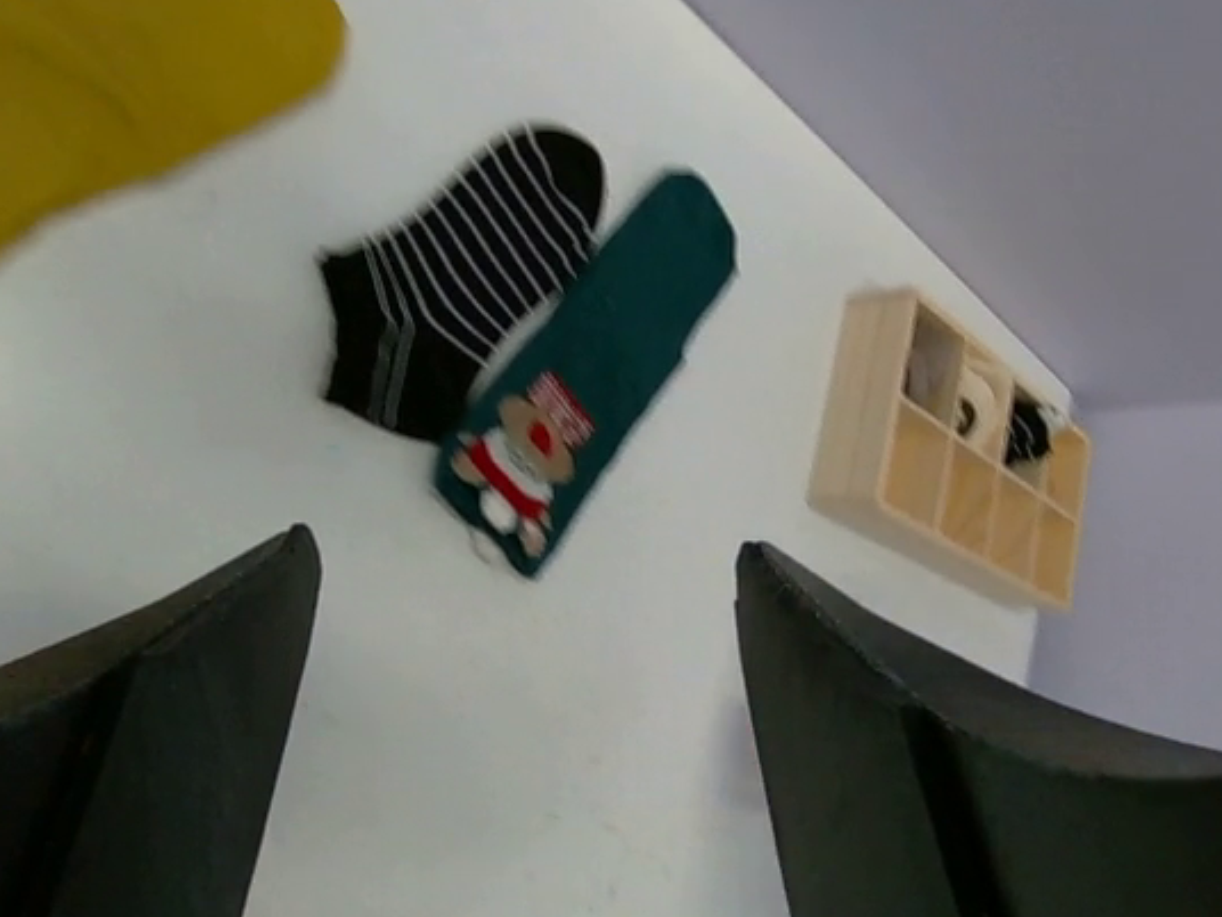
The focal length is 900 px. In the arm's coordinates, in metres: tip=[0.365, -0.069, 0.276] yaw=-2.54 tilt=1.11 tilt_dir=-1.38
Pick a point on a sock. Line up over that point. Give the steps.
Sock: at (429, 295)
Going straight down, the gripper lands at: (128, 533)
Gap right in the picture ~ 0.127 m
Gap up in the picture ~ 0.115 m
Picture right, in the arm's axes = (cos(yaw), sin(yaw)) = (cos(-2.54), sin(-2.54)) = (-0.824, -0.566)
Picture up, in the arm's axes = (-sin(yaw), cos(yaw)) = (0.566, -0.824)
Move = gap right * picture right + gap up * picture up = 0.127 * (-0.824, -0.566) + 0.115 * (0.566, -0.824) = (-0.040, -0.167) m
Target = tip + move = (0.365, -0.069) + (-0.040, -0.167) = (0.325, -0.236) m
Length of the move = sqrt((-0.040)**2 + (-0.167)**2) = 0.172 m
Already lined up (within 0.02 m)? 0.172 >= 0.02, so no
